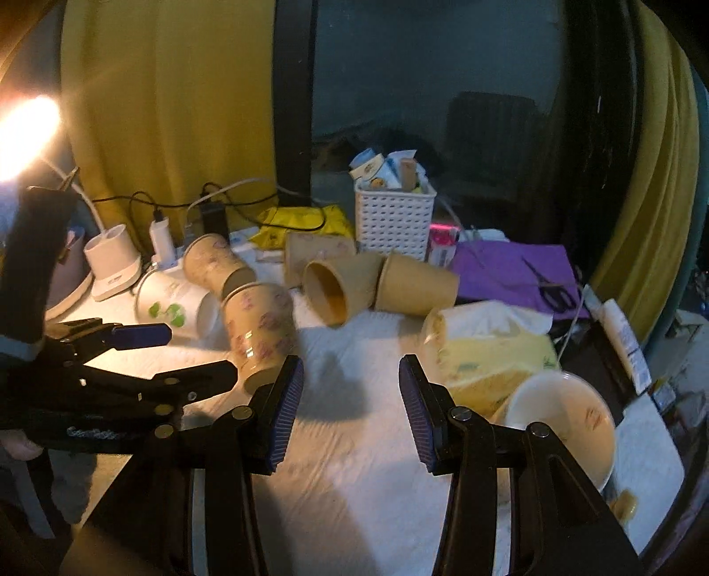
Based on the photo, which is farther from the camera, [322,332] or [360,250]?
[360,250]

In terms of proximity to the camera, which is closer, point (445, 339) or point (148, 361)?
point (445, 339)

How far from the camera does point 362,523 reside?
0.135 m

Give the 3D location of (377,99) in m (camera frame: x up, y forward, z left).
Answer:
(0.346, 0.405, -0.047)

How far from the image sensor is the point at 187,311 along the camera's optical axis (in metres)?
0.232

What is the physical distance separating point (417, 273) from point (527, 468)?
228 mm

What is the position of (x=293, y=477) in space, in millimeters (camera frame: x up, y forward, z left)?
(-135, 161, 42)

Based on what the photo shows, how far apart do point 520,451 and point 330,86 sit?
0.495 meters

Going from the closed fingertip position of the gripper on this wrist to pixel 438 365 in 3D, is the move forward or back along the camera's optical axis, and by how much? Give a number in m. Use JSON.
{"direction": "forward", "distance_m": 0.064}

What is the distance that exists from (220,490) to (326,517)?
5.63 inches

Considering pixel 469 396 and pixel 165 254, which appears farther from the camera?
pixel 165 254

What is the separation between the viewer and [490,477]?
0.158ft

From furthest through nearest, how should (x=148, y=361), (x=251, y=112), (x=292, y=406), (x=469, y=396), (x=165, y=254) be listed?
(x=165, y=254) → (x=251, y=112) → (x=148, y=361) → (x=469, y=396) → (x=292, y=406)

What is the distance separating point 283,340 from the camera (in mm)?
203

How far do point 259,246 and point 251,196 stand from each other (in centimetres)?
7.8

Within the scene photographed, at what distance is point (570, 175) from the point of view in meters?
0.583

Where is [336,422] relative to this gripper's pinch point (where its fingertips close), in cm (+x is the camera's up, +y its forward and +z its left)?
(-6.9, 7.2, 1.3)

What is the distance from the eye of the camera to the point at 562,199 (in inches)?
25.54

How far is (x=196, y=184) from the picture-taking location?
0.324 m

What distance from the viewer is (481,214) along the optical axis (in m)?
0.664

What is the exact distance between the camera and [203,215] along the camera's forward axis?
32.2 centimetres

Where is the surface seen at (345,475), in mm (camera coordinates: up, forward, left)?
(-134, 165, 4)

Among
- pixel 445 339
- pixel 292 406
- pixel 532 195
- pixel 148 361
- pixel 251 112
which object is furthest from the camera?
pixel 532 195

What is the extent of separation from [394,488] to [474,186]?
66.8 centimetres

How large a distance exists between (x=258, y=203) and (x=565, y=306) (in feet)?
1.481

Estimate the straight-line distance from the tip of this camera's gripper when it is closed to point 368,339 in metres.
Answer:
0.147

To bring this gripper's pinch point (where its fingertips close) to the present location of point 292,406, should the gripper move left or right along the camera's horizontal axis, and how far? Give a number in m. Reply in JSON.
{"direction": "left", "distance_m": 0.024}
